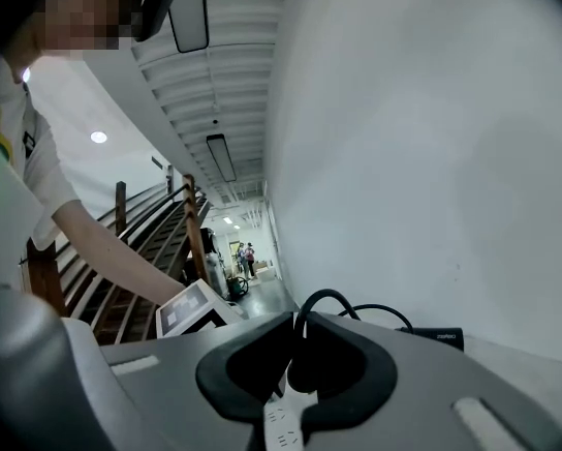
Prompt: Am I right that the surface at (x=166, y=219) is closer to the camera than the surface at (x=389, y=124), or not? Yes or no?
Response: No.

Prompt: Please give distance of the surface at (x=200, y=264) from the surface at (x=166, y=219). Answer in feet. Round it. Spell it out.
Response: Three feet.

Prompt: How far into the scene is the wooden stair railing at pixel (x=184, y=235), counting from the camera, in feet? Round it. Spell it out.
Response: Seven feet.

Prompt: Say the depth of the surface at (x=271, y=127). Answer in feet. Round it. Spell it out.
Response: Five feet.

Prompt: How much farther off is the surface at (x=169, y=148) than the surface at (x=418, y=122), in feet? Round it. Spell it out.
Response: Five feet.

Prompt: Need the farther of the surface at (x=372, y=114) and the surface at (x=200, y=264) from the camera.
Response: The surface at (x=200, y=264).

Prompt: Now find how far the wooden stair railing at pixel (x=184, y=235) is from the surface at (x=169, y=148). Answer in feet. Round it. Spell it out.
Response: Four feet.

